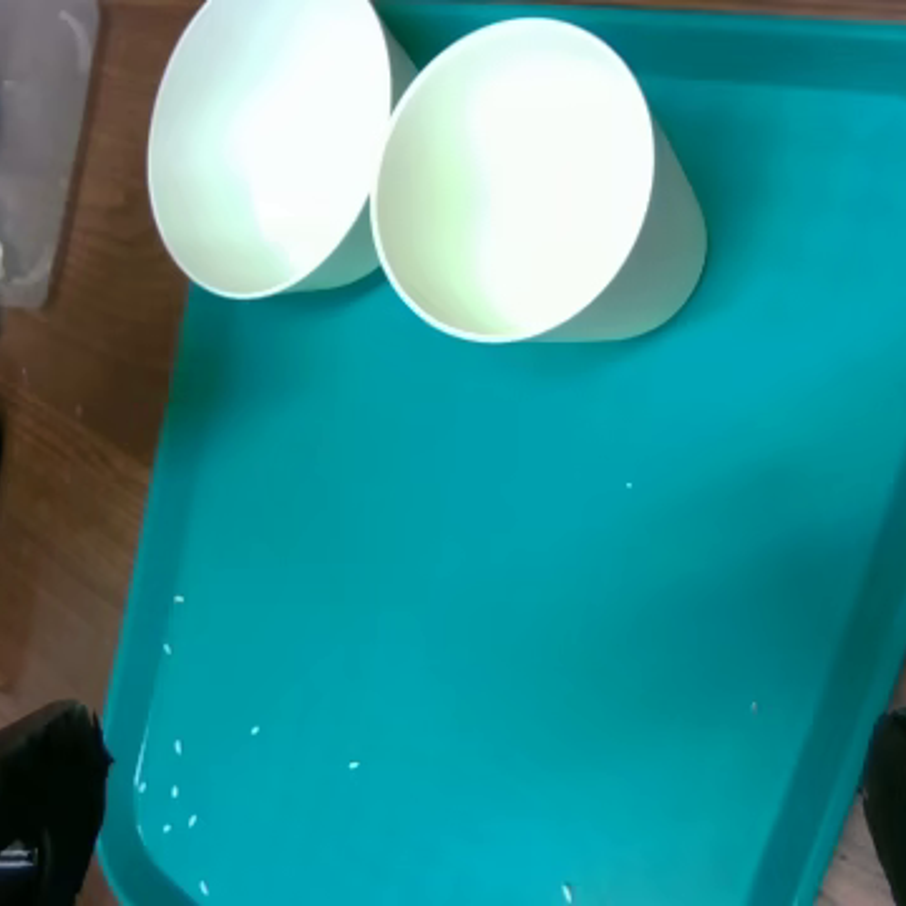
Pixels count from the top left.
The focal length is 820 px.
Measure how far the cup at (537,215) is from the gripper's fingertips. 13.3 cm from the fingertips.
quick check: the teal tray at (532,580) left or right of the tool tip I'm going with right.
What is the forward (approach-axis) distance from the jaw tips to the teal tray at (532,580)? 16.9 cm along the approach axis.
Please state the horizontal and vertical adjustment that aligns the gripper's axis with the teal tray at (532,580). Move 1.6 cm right and 8.9 cm down.
